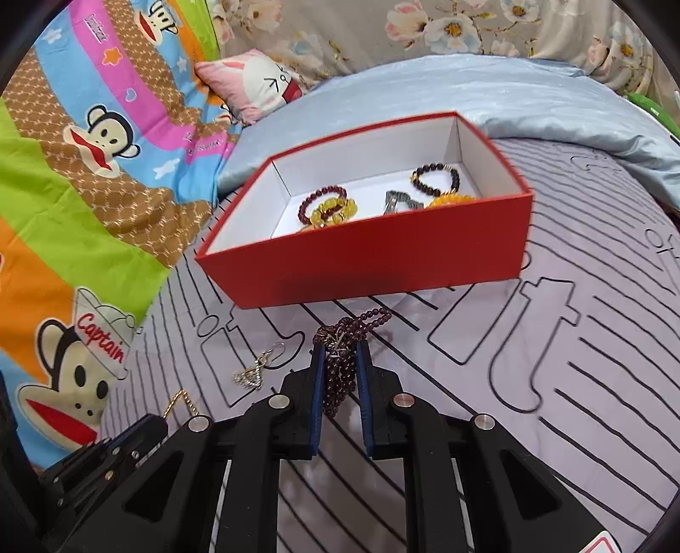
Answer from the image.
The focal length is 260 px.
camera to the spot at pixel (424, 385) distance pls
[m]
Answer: It's about 0.133 m away.
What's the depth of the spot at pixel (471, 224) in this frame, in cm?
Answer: Looks like 12.4 cm.
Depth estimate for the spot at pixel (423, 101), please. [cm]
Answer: Close to 36.4 cm.
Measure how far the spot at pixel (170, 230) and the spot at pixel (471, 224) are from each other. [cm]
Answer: The distance is about 48.1 cm.
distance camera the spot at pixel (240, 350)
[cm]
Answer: 19.2 cm from the camera.
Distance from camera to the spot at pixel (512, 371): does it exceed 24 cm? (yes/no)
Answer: no
